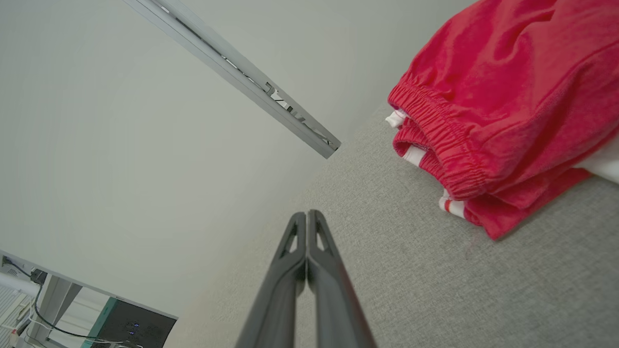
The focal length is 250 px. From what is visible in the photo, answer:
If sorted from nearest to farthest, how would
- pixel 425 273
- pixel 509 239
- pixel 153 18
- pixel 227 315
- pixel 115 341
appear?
pixel 509 239
pixel 425 273
pixel 227 315
pixel 153 18
pixel 115 341

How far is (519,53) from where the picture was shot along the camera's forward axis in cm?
15.1

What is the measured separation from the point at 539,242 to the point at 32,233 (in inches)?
49.83

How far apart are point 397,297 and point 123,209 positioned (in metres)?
0.902

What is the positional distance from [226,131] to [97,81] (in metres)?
0.335

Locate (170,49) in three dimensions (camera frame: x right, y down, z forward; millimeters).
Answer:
(-336, -301, 619)

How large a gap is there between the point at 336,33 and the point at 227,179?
0.495m

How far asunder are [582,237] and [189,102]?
0.749m

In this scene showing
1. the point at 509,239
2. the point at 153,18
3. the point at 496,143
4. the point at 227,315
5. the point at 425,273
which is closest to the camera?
the point at 496,143

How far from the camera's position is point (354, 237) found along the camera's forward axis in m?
0.254

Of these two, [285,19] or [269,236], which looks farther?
[285,19]

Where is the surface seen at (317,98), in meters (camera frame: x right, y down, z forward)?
(0.020, -0.201, 0.697)

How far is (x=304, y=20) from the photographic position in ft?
2.013

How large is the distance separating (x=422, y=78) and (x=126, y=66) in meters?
0.711

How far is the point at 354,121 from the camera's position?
72.9cm

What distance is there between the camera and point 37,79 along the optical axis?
60.6cm

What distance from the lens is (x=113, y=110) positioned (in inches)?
26.05

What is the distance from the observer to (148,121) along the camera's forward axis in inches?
26.88

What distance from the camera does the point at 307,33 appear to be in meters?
0.627

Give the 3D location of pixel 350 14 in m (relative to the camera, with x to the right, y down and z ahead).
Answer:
(0.094, -0.368, 0.611)

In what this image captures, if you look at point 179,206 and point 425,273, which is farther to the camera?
point 179,206

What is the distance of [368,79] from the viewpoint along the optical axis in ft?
2.231

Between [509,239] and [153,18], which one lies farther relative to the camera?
[153,18]
